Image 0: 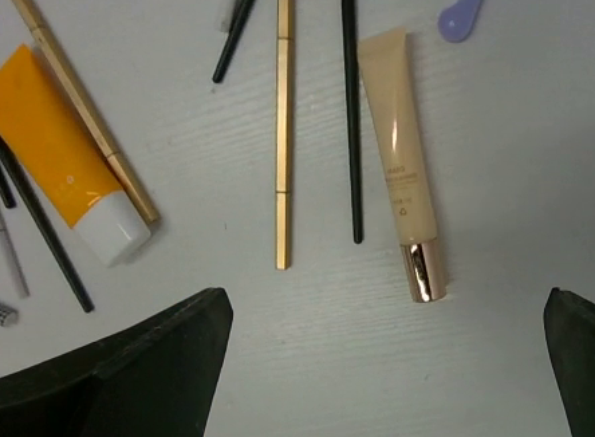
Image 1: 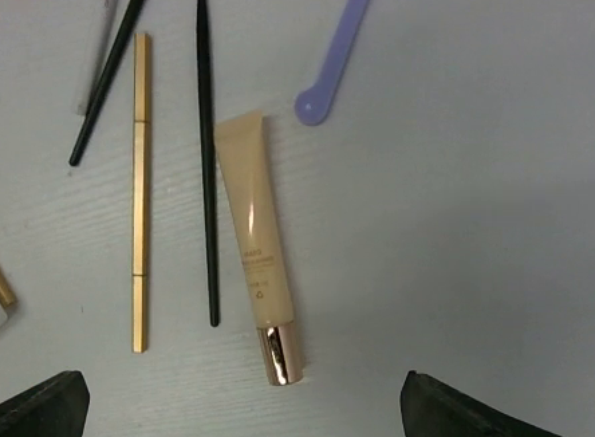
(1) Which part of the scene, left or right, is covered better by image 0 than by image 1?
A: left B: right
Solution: A
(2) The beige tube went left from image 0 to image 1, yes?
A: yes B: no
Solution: A
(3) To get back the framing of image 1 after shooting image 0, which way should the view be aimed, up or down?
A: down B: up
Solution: B
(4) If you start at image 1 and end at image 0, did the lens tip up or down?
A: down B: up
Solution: A
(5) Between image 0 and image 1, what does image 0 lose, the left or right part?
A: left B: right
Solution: B
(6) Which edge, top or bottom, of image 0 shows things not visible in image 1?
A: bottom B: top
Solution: A
